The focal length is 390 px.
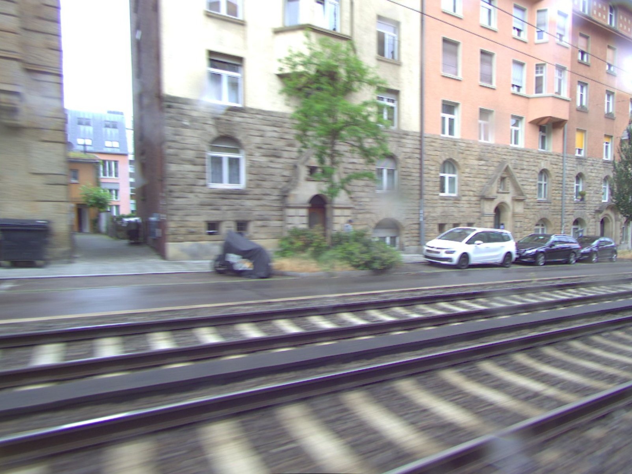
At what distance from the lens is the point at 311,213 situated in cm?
1967

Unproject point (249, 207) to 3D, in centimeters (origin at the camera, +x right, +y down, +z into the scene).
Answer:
(-275, -117, 1623)

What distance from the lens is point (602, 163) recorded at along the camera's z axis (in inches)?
1217

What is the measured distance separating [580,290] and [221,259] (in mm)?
10420

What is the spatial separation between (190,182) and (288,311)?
9720mm

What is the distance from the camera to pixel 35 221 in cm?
1256

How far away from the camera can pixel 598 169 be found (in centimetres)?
3067

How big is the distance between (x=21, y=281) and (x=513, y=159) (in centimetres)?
2605

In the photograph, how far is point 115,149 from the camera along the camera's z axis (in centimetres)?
5489

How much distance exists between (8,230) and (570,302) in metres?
15.0

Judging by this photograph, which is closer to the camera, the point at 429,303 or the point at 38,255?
the point at 429,303

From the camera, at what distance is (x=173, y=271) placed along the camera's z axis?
489 inches

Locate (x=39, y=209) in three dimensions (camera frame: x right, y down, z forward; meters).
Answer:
(-8.95, -0.85, 12.64)

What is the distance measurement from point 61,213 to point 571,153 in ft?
104

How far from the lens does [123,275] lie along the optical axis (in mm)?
11398

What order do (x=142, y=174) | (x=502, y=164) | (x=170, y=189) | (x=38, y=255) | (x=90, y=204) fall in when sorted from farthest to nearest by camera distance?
1. (x=90, y=204)
2. (x=502, y=164)
3. (x=142, y=174)
4. (x=170, y=189)
5. (x=38, y=255)

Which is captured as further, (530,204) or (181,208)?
(530,204)

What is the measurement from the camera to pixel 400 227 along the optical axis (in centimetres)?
2068

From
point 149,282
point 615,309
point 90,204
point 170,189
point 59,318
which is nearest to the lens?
point 59,318

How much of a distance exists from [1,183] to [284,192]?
9.61 metres

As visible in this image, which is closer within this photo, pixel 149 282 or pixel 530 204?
pixel 149 282

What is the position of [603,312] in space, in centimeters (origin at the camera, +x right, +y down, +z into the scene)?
(572, 145, 769)

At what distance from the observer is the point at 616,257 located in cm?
2276
